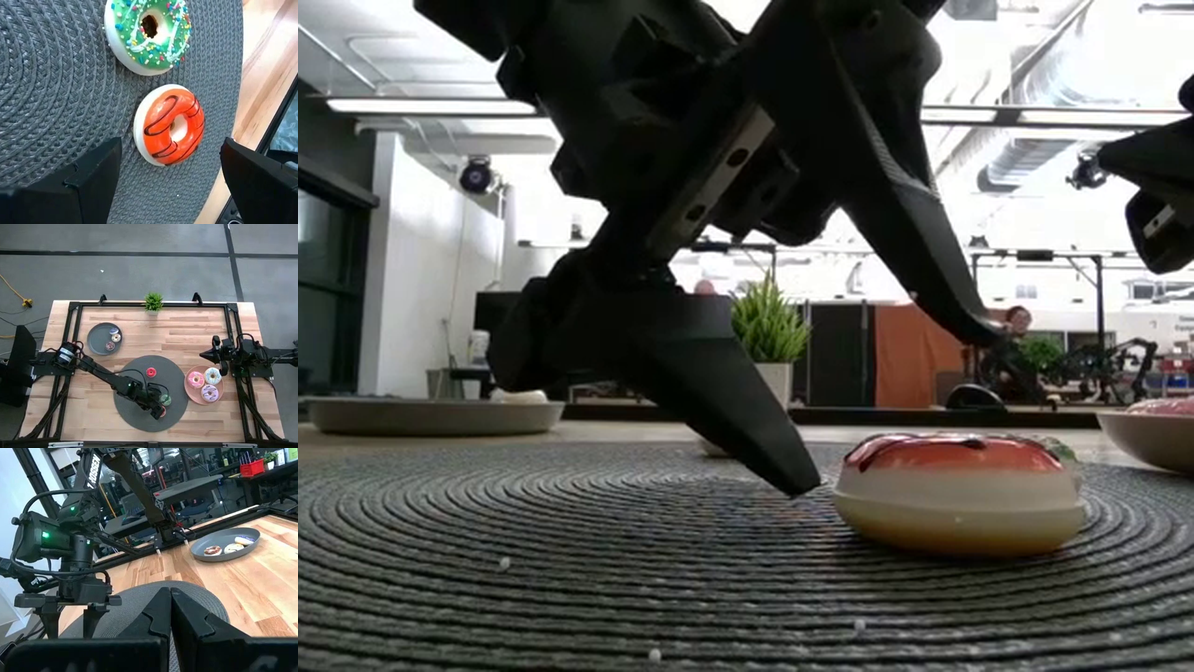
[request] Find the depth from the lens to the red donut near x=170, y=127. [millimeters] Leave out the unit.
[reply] 117
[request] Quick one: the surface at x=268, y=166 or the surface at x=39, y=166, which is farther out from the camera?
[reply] surface at x=39, y=166
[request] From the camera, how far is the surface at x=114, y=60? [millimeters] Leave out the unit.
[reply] 110
